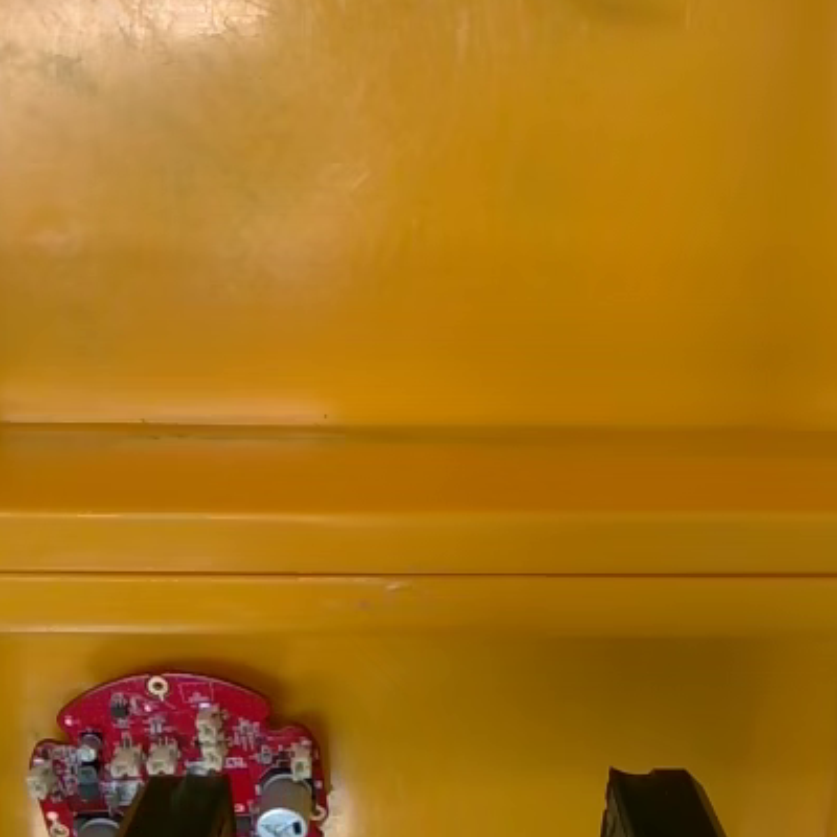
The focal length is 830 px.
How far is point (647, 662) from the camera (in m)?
0.267
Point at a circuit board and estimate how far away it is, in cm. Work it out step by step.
Position in the image: (111, 739)
Opposite edges: (29, 764), (318, 757)
Size in the image = sqrt((318 - 29)^2 + (764 - 757)^2) = 289 px
Physical size: about 9.0 cm
Distance from the camera = focal length * physical size / size in the image = 830 * 9.0 / 289 = 25.8 cm
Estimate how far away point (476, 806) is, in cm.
27.6
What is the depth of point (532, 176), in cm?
23.6
